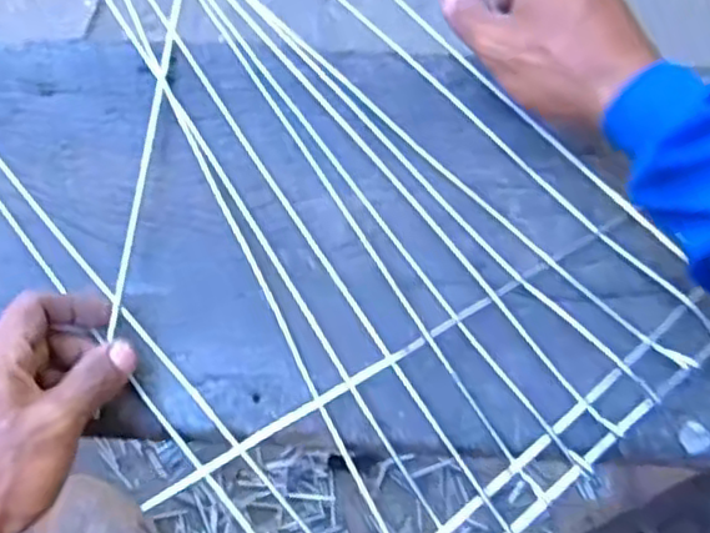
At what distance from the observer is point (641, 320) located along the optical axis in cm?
45.6

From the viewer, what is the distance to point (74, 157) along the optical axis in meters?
0.476

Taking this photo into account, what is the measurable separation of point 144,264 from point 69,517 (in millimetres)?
395

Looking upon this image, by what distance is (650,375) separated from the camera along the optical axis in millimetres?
447

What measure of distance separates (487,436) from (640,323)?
0.108 meters

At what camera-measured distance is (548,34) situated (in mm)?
389

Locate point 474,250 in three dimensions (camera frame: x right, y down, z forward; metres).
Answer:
(0.067, -0.011, 0.464)

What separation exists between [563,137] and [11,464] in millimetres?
350

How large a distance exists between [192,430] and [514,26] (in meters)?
0.271

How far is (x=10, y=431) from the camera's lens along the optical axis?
0.340 metres

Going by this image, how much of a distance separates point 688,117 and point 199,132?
0.889ft

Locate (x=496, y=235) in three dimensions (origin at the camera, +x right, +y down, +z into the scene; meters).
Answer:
(0.080, -0.019, 0.466)

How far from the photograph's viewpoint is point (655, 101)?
0.354m

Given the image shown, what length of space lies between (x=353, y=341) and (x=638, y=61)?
20.4 centimetres

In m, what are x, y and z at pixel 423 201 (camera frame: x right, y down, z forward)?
(0.039, -0.039, 0.469)

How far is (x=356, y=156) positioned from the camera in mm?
477

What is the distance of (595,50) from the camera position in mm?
380

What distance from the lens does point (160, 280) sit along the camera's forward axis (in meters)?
0.451
